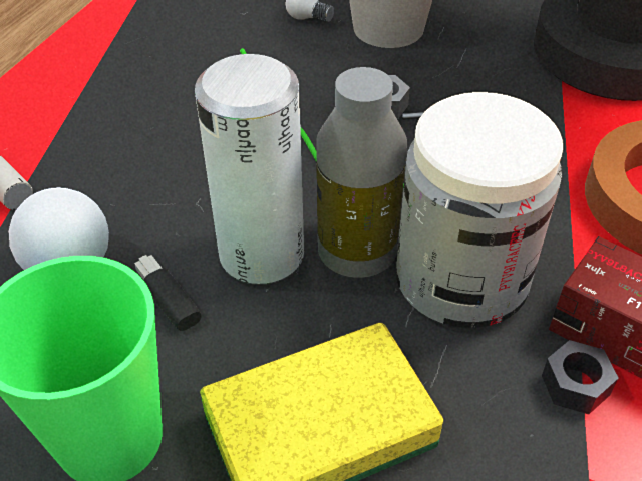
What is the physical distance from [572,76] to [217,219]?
0.315 meters

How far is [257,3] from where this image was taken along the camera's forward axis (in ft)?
2.326

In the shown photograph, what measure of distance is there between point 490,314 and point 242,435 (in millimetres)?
156

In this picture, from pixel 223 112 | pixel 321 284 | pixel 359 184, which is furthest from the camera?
pixel 321 284

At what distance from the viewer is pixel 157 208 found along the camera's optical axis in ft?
1.752

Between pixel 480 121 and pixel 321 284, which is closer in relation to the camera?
pixel 480 121

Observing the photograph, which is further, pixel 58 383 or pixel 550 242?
pixel 550 242

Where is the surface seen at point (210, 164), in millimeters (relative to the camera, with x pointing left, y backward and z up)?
(59, -428, 40)

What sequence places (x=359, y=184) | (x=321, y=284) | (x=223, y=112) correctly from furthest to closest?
(x=321, y=284)
(x=359, y=184)
(x=223, y=112)

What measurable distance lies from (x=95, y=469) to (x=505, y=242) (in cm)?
22.9

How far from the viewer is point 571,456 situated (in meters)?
0.410

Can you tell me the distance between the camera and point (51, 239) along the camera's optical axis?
45.1cm

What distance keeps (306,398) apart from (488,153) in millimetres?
152

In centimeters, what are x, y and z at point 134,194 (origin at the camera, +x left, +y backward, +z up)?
(12.6, -54.3, 3.1)

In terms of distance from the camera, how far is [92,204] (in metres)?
0.473

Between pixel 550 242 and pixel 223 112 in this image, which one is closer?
pixel 223 112

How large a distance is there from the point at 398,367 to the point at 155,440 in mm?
129

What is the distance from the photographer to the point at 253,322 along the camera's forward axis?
18.48 inches

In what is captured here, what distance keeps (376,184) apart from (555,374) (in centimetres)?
13.8

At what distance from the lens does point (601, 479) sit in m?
0.402

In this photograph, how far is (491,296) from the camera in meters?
0.439

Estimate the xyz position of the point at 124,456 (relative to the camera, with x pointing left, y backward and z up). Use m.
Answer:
(0.093, -0.382, -0.103)

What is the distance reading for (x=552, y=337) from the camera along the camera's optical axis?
0.461 metres
